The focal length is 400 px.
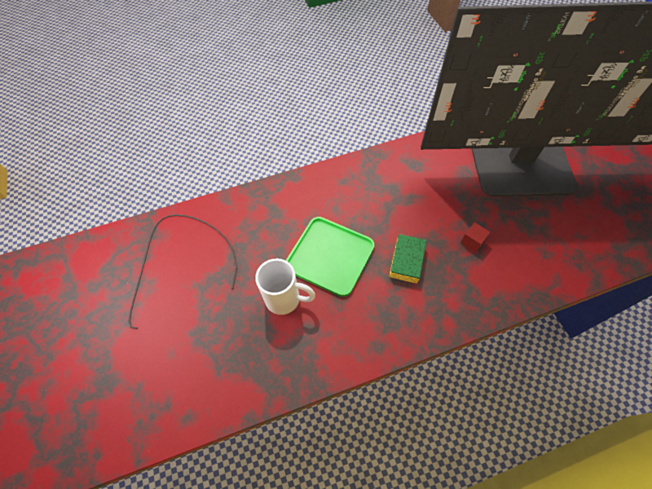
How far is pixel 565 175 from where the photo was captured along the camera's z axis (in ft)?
3.067

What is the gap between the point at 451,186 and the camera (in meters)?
0.939

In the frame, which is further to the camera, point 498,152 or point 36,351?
point 498,152

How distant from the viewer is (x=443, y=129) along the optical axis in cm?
84.6

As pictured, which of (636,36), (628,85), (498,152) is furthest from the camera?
(498,152)

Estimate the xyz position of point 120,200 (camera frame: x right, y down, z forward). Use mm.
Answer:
(-984, -208, 1912)

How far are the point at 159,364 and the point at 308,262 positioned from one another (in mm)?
348

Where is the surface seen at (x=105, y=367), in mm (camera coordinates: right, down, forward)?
(-415, 232, 752)

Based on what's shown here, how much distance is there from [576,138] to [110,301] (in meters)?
1.047

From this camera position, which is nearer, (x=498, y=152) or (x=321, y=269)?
(x=321, y=269)

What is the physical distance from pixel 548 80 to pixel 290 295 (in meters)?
0.620

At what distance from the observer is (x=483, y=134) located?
2.813ft

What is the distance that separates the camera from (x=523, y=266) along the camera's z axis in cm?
83.5

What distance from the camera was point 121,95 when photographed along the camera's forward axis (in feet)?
7.438

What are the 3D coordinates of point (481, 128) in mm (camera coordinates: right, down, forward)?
(327, -245, 843)

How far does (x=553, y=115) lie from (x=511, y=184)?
0.560 feet

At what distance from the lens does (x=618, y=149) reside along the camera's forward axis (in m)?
0.982

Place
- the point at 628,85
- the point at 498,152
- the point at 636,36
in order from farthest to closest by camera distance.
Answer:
the point at 498,152, the point at 628,85, the point at 636,36

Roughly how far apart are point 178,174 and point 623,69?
70.51 inches

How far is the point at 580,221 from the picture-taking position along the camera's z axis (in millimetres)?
886

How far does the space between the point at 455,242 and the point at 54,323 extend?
0.840 m

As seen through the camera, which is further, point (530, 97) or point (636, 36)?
point (530, 97)

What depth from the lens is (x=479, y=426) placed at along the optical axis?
1405 millimetres
